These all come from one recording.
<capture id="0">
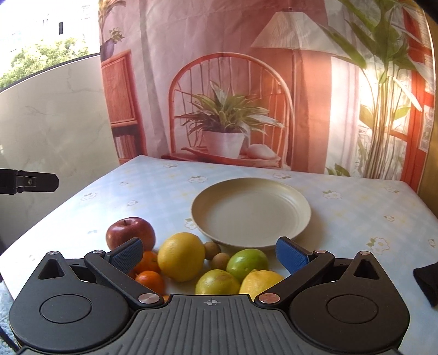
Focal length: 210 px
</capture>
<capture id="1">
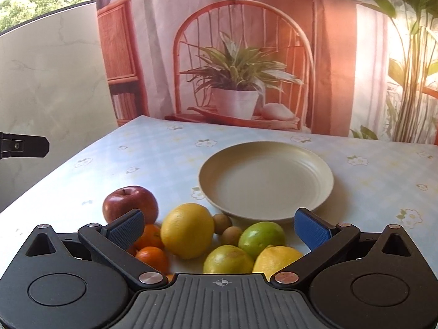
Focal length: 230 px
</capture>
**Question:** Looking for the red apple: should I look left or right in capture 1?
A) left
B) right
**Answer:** A)

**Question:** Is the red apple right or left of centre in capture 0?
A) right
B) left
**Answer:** B)

